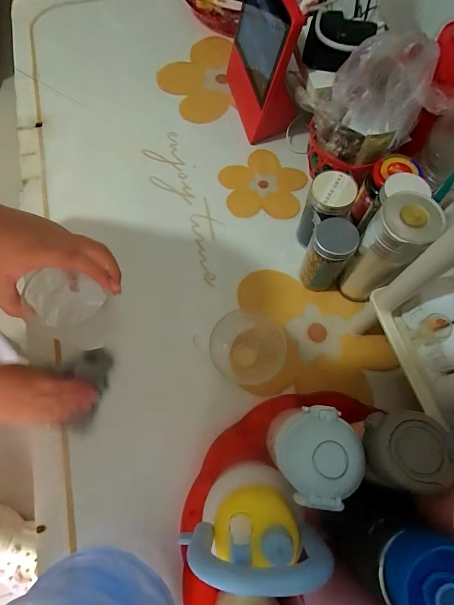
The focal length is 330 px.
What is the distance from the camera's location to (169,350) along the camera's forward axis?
598mm

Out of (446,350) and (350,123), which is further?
(350,123)

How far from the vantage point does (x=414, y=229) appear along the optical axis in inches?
13.81

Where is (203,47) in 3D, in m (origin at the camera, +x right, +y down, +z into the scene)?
(-0.055, -0.593, 0.756)

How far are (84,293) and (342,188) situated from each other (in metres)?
0.362

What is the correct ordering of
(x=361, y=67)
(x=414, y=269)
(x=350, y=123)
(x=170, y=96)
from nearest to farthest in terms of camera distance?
(x=414, y=269) < (x=361, y=67) < (x=350, y=123) < (x=170, y=96)

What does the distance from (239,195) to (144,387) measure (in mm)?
397

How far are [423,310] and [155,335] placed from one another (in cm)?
42.3

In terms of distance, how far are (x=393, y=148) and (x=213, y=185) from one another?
30.2 cm

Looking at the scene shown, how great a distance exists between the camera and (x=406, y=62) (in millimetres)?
404

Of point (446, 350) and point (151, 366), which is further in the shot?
point (151, 366)

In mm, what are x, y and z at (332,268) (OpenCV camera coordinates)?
(159, -52, 490)

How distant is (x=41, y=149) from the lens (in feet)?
2.128

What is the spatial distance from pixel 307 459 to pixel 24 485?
0.778m

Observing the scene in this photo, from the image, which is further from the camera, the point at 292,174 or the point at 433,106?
the point at 292,174

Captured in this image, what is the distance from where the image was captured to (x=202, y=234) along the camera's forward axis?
571 millimetres

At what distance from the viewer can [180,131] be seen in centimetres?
65.7

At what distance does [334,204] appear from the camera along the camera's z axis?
1.455 feet

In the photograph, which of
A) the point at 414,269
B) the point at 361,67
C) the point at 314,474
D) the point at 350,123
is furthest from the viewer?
the point at 350,123

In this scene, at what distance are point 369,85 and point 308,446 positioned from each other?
0.442m

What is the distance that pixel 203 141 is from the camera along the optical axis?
0.649 meters

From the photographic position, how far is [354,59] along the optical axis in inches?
16.37

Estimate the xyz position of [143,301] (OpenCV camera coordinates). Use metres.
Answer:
(-0.153, -0.002, 0.594)
